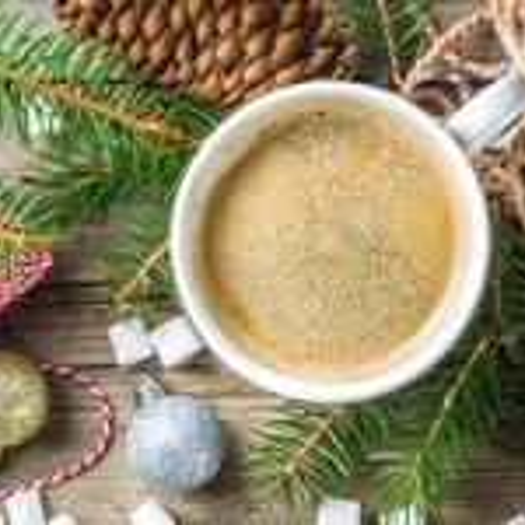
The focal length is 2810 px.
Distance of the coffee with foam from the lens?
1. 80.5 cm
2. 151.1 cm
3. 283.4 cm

1. 80.5 cm

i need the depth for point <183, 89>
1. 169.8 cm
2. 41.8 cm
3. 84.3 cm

3. 84.3 cm

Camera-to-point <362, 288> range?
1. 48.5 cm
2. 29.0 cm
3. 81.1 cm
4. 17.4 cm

3. 81.1 cm

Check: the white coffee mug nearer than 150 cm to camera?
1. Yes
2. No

1. Yes

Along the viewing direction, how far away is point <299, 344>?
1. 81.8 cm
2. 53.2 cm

1. 81.8 cm

